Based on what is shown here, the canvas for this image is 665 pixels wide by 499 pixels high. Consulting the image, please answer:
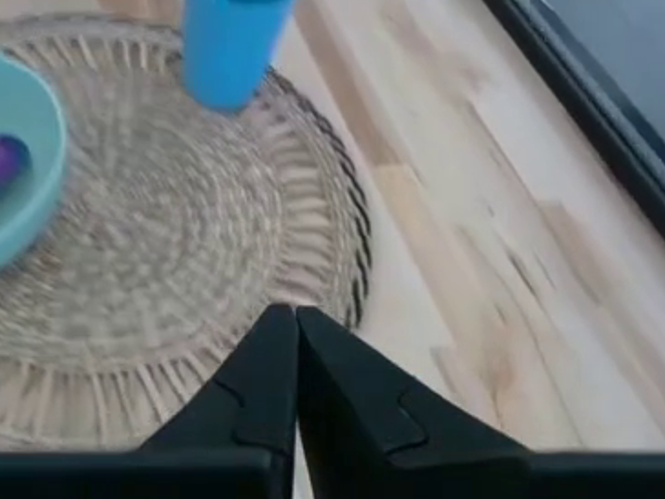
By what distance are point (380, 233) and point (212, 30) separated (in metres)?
0.189

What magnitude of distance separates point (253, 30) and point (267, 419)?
37.1 centimetres

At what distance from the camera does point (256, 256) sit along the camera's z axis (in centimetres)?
40.1

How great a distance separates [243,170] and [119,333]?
0.515ft

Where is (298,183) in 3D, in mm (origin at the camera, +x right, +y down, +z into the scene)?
(-27, -50, 447)

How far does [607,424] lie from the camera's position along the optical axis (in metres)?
0.421

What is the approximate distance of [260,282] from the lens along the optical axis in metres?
0.391

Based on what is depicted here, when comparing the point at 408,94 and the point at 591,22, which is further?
the point at 591,22

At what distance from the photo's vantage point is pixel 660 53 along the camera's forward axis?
2.643 m

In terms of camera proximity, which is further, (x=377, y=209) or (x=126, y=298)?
(x=377, y=209)

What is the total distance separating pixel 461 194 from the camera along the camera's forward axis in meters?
0.495

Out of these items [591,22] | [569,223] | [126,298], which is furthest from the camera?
[591,22]

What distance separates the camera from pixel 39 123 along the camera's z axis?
34.1cm

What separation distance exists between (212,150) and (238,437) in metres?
0.397

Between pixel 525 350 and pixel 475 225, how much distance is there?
102 millimetres

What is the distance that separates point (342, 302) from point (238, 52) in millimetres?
188

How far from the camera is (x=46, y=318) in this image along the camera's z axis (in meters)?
0.333

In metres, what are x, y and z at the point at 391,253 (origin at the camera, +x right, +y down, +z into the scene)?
(0.041, 0.002, 0.442)

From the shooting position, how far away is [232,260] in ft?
1.291

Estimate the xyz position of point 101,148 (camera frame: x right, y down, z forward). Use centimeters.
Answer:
(-16.8, -7.3, 40.7)

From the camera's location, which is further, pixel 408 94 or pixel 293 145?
pixel 408 94

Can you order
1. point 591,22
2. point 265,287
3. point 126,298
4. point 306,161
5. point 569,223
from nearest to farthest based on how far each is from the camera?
point 126,298 → point 265,287 → point 306,161 → point 569,223 → point 591,22

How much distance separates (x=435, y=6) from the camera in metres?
0.633
